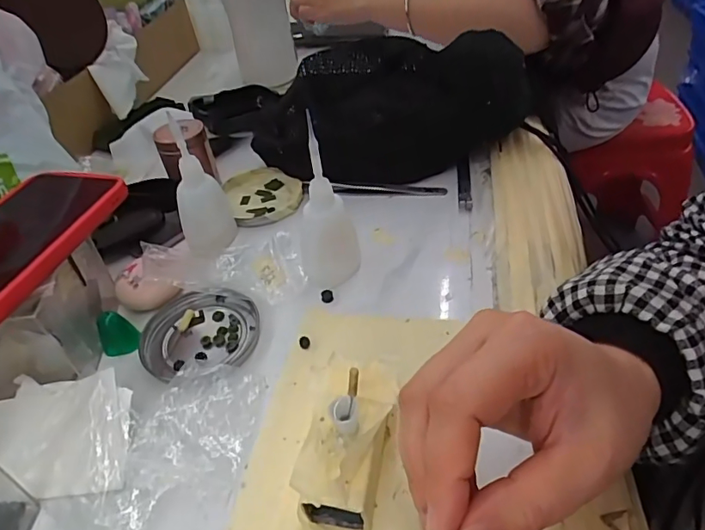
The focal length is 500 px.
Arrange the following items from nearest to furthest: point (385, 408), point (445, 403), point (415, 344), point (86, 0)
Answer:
point (445, 403)
point (385, 408)
point (415, 344)
point (86, 0)

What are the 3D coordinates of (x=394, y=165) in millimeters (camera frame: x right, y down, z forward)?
(37, -87, 436)

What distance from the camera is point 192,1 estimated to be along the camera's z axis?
765 millimetres

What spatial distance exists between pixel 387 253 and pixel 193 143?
8.01 inches

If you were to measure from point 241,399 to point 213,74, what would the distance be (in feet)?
1.853

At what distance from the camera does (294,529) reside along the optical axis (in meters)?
0.244

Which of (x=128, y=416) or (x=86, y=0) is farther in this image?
(x=86, y=0)

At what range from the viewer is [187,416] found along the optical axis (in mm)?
284

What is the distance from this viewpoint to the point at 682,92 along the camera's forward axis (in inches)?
69.70

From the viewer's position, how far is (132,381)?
1.047ft

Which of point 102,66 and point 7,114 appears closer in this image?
point 7,114

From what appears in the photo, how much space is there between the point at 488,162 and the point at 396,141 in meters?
0.104

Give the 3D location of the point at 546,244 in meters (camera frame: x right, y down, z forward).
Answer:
(0.144, -0.015, 0.370)

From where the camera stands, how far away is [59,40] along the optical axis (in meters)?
0.550

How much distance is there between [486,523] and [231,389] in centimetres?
18.1

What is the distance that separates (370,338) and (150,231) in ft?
0.729

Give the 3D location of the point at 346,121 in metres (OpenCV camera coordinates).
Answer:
(-0.006, -0.127, 0.442)

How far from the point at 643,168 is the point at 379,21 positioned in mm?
722

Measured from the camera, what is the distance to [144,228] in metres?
0.427

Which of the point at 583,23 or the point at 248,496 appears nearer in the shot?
the point at 248,496

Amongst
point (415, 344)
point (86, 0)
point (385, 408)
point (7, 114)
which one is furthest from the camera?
point (86, 0)

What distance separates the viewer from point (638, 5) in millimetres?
769

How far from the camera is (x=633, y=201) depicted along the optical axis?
1.414 metres
